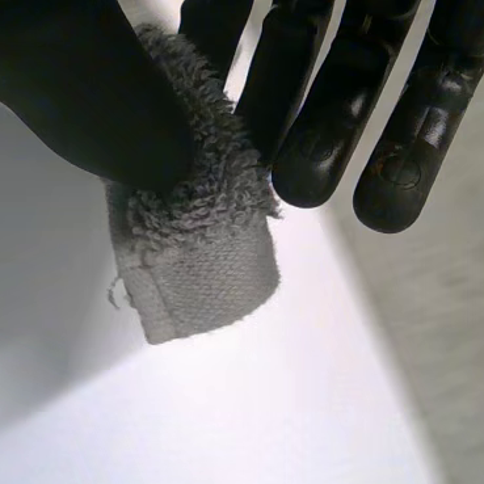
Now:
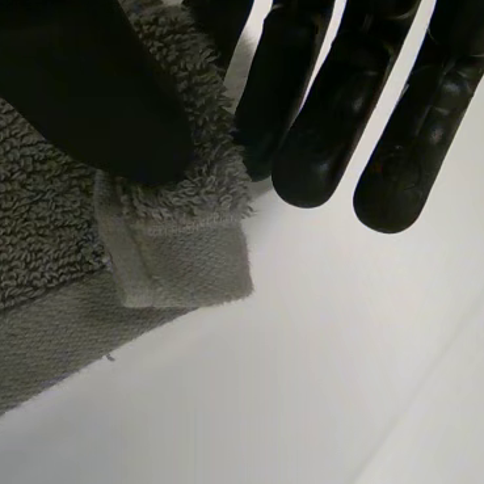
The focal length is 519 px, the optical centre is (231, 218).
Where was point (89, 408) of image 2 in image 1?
out of view
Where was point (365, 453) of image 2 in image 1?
out of view
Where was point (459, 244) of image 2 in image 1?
out of view
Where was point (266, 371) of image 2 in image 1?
out of view
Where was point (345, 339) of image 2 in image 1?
out of view
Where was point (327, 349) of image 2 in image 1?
out of view
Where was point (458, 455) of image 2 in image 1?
out of view
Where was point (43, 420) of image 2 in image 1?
out of view
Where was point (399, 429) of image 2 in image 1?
out of view
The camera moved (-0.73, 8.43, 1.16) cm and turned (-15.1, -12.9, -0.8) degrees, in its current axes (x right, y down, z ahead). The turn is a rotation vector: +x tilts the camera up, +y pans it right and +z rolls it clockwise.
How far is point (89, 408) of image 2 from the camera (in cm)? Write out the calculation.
Same point in image 1: out of view, so can't triangulate
Estimated depth: about 15.8 cm
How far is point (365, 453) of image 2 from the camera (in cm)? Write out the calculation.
Same point in image 1: out of view, so can't triangulate
Estimated depth: about 25.1 cm
